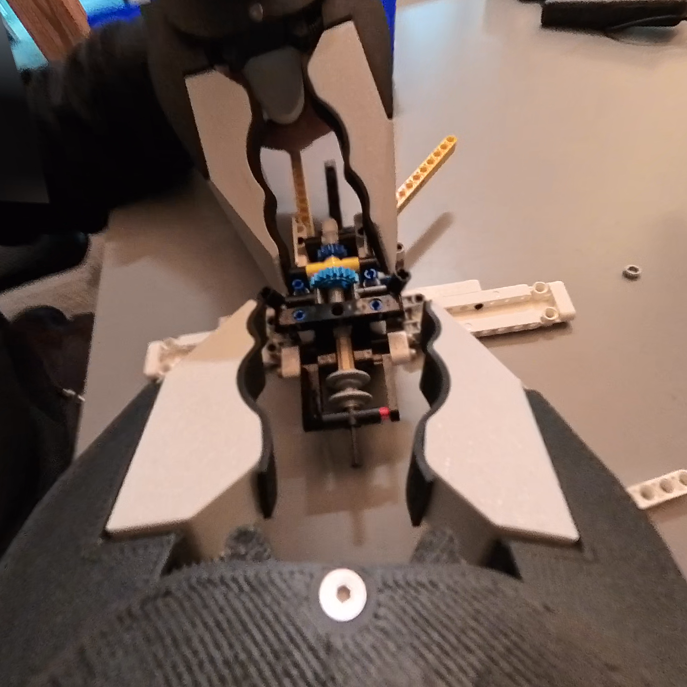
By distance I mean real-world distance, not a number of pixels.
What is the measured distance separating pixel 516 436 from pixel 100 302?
285 millimetres

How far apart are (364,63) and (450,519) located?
0.555 feet

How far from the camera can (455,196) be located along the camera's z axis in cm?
27.0

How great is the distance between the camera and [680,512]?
0.14 m

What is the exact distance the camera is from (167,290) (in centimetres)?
26.2

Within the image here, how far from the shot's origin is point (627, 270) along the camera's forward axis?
0.21m

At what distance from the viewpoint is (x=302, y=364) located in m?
0.17

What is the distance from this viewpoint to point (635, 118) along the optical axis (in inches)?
11.30

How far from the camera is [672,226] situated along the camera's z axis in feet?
0.73

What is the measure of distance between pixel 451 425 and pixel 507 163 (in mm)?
273

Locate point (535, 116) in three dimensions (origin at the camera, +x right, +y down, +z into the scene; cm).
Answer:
(16.2, -19.1, 31.1)

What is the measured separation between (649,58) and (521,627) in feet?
1.59

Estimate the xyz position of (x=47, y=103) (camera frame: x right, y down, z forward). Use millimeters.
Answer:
(-218, -177, 275)

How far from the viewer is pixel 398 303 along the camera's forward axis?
15.3 centimetres

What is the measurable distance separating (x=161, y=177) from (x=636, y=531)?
1.238 ft

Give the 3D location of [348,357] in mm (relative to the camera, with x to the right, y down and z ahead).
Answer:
(3, 6, 158)

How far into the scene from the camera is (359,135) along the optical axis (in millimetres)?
157

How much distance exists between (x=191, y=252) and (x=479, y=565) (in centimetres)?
27.6
